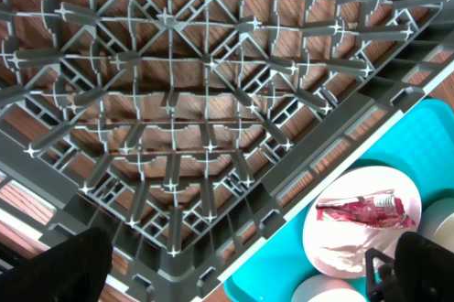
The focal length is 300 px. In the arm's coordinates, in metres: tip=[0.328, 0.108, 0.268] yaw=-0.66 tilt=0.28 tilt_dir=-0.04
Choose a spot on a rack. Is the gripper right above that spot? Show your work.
Rack: pixel (189, 91)
Where the gripper would land: (201, 100)
Error right in the picture ≈ -0.013 m
Error up in the picture ≈ 0.012 m
Picture right, in the arm's axes = (cos(yaw), sin(yaw)) = (cos(-0.66), sin(-0.66)) = (0.790, -0.613)
Picture up, in the arm's axes = (-sin(yaw), cos(yaw)) = (0.613, 0.790)
Move = error right * picture right + error up * picture up = -0.013 * (0.790, -0.613) + 0.012 * (0.613, 0.790) = (-0.003, 0.017) m
New position = tip + move = (0.328, 0.108) + (-0.003, 0.017) = (0.325, 0.125) m
Length of the move = sqrt((-0.003)^2 + 0.017^2) = 0.017 m
Lined up (within 0.02 m)? 0.017 < 0.02, so yes
